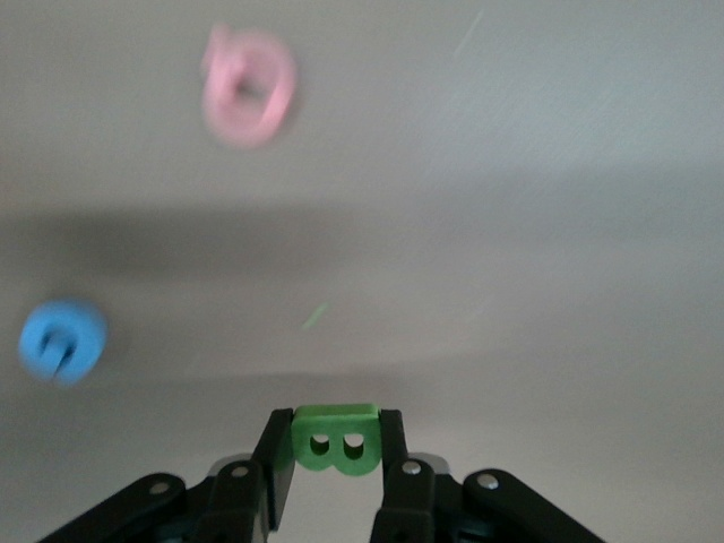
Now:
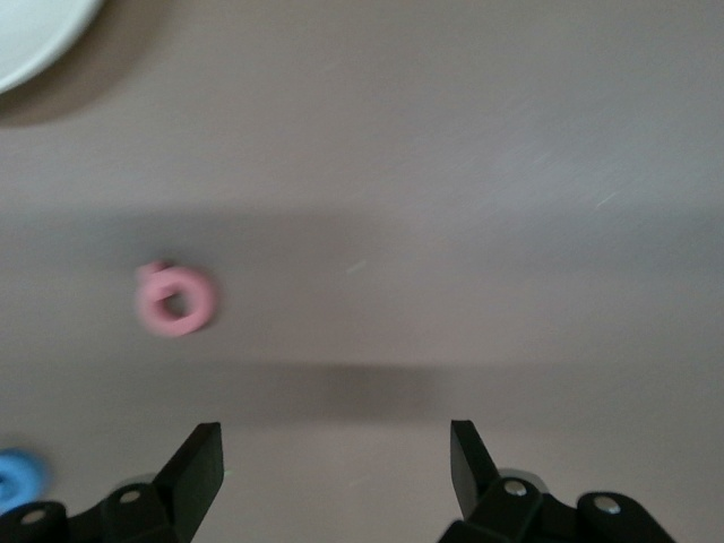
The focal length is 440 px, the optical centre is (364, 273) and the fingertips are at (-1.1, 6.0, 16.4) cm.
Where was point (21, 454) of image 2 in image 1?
[82, 307]
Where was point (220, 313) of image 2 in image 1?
[293, 116]
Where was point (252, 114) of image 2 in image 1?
out of view
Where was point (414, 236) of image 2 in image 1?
out of view
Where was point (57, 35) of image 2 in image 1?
out of view
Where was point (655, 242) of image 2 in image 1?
out of view
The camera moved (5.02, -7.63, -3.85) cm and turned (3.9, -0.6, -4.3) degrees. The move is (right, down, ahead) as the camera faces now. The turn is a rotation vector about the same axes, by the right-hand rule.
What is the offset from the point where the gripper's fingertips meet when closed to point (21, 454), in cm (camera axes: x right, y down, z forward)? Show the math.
Match in image 1: (82, 307)
Lens distortion: small
Corrected for the turn = (82, 307) rotated by (-3.9, 0.6, 4.3) degrees = (84, 316)
Shift in y = 316 − 454 = -138 px
Pixels from centre = 316 − 273 = 43 px
Depth = (focal length × move down − pixels from centre × move ahead) / shift = (440 × (-7.63) − 43 × (-3.85)) / (-138) = (-3357.2 − (-165.55)) / (-138) = -3191.65 / (-138) = 23.1 cm
Right of the camera ≈ -18.3 cm
Down from the camera ≈ 9.7 cm
From the fingertips = (right, down, depth) − fingertips = (-18.3, 9.7, 23.1) − (-1.1, 6.0, 16.4) = (-17.2, 3.7, 6.7) cm
Is that point where the fingertips would close? no
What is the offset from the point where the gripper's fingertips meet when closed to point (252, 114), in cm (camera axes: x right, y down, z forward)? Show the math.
Match in image 1: out of view, so can't triangulate
Depth by eye ≈ 20.4 cm
Right of the camera = (x − centre x) × depth / focal length = (252 − 364) × 20.4 / 440 = -5.2 cm
Down from the camera = (y − centre y) × depth / focal length = (114 − 273) × 20.4 / 440 = -7.4 cm
From the fingertips = (right, down, depth) − fingertips = (-5.2, -7.4, 20.4) − (-1.1, 6.0, 16.4) = (-4.1, -13.4, 4.0) cm
Is that point where the fingertips would close? no
